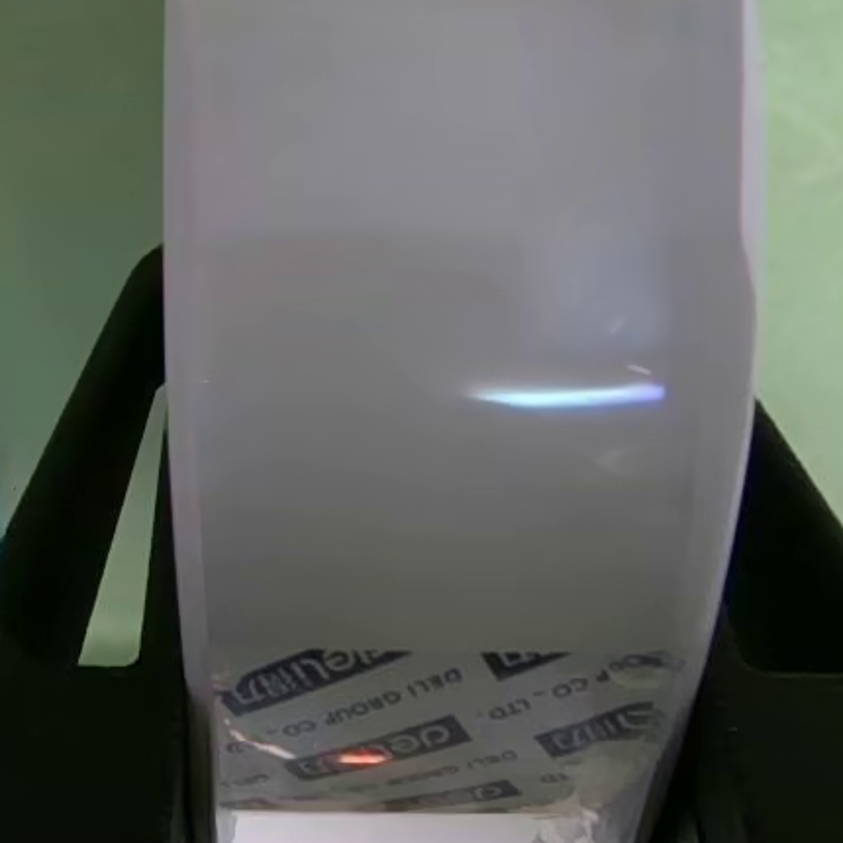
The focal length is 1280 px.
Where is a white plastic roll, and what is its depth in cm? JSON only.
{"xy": [463, 6], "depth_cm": 7.3}
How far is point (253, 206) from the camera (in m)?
0.070
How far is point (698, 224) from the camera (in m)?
0.070
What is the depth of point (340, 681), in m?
0.079
